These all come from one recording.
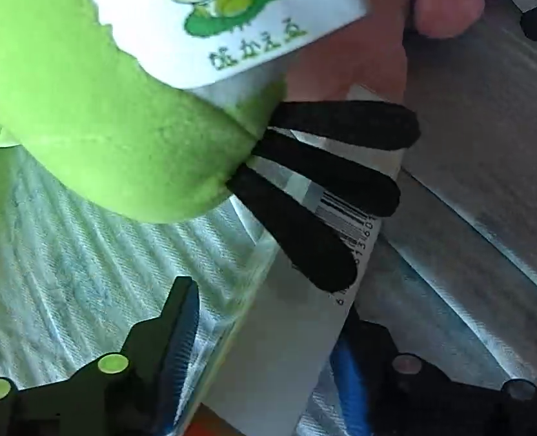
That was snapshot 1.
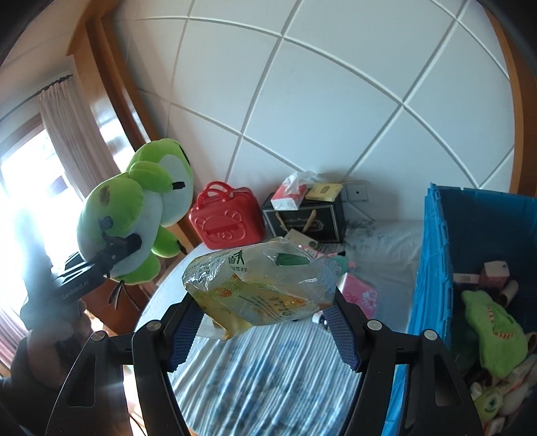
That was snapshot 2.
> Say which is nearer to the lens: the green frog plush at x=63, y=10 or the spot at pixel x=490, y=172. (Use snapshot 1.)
Looks like the green frog plush at x=63, y=10.
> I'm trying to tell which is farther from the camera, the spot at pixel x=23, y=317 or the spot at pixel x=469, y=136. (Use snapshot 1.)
The farther one is the spot at pixel x=469, y=136.
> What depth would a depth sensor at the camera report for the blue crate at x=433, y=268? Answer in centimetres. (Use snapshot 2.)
Estimated at 21.6 cm.
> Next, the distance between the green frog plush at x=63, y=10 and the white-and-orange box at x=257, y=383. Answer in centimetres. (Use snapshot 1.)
~8.4 cm
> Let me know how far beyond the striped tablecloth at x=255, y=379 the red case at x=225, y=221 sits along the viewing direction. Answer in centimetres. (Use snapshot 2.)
41.5 cm, approximately.
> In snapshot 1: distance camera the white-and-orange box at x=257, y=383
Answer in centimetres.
Roughly 8.6 cm from the viewpoint.
